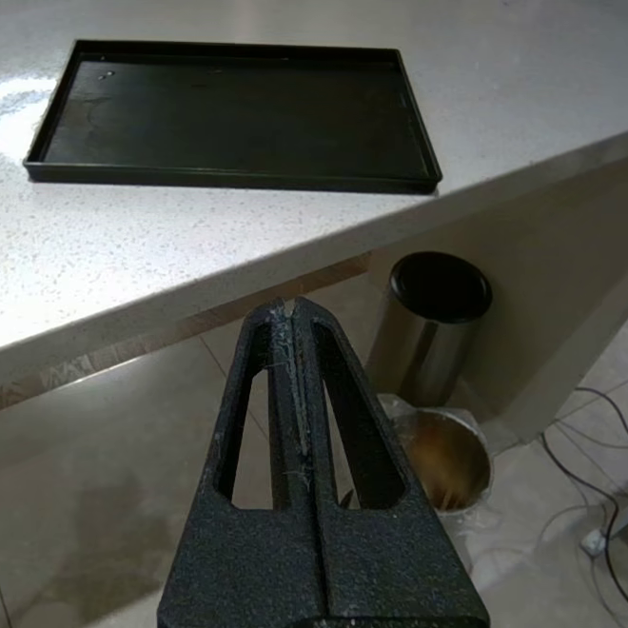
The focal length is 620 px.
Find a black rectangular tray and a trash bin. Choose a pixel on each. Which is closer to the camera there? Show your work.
Black rectangular tray: pixel (224, 115), depth ≈ 60.7 cm
Trash bin: pixel (440, 293), depth ≈ 132.3 cm
Depths: 60.7 < 132.3
Closer to the camera: black rectangular tray
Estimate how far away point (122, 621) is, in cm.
110.9
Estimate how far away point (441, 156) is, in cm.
59.0
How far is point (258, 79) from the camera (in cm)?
65.4
